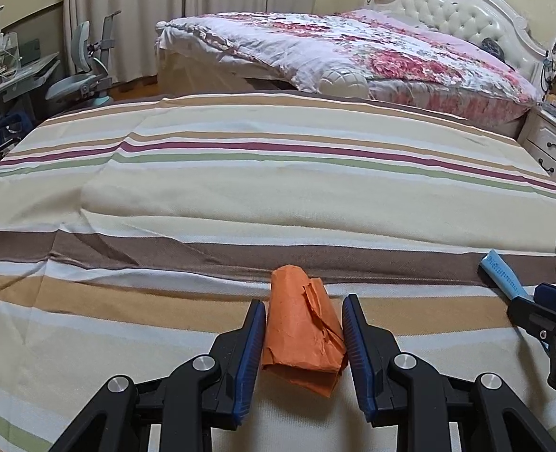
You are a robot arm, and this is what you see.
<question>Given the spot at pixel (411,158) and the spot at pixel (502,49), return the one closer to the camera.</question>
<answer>The spot at pixel (411,158)</answer>
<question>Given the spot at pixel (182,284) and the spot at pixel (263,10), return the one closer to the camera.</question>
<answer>The spot at pixel (182,284)</answer>
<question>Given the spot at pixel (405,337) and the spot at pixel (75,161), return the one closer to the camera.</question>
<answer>The spot at pixel (405,337)</answer>
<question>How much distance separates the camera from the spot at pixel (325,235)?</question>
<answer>18.0 cm</answer>
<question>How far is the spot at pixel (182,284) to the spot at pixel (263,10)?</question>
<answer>303.0 cm</answer>
